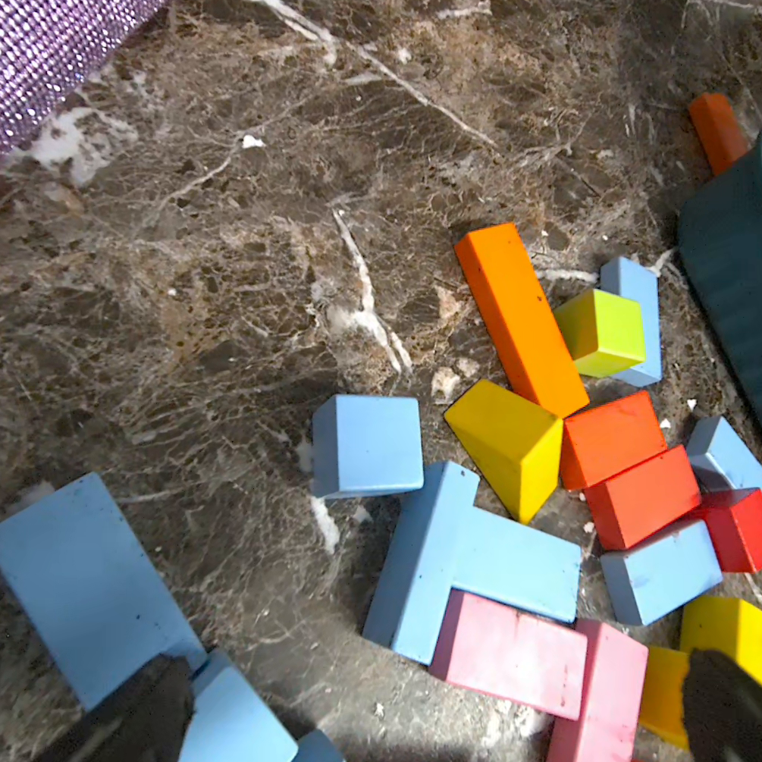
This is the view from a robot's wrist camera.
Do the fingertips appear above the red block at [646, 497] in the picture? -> nope
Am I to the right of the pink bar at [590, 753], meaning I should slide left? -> nope
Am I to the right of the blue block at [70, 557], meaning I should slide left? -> yep
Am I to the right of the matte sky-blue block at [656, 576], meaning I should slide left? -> nope
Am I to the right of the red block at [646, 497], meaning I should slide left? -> nope
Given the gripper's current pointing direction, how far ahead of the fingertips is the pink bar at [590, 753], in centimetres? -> 4.9 cm
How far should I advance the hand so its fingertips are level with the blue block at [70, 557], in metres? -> 0.039 m
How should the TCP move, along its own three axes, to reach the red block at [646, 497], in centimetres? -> right by 10.1 cm / down by 6.2 cm / forward by 12.7 cm
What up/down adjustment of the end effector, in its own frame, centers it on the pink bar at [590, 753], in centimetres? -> down by 11.2 cm
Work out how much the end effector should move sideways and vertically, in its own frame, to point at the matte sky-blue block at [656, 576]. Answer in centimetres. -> right by 10.2 cm / down by 8.6 cm
